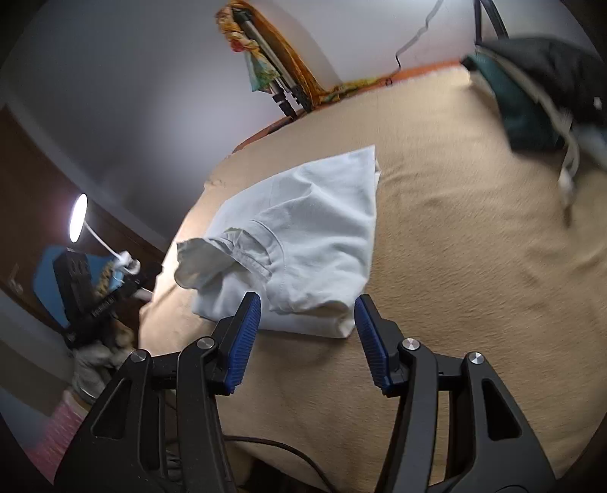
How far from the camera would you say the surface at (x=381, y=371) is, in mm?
67

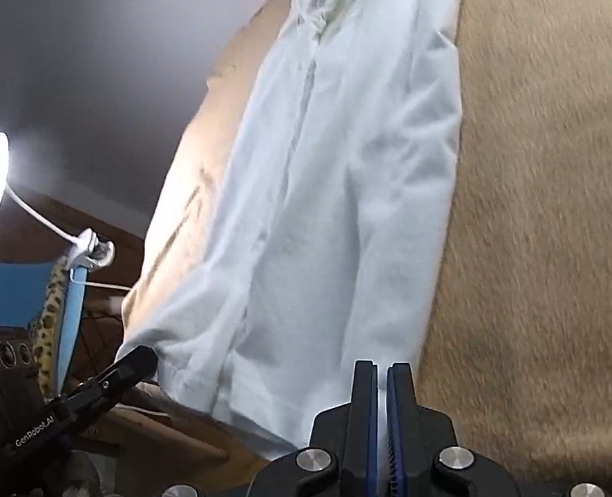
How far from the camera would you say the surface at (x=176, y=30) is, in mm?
797

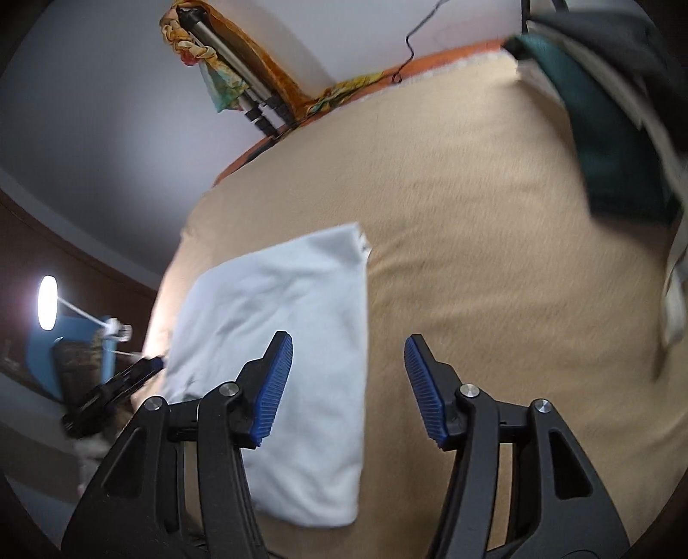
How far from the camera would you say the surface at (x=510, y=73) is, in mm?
178

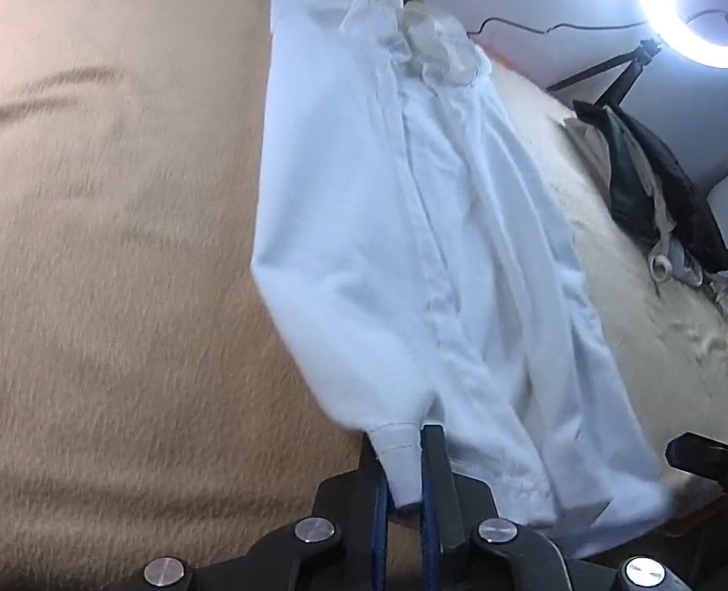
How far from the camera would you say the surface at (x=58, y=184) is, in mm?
154

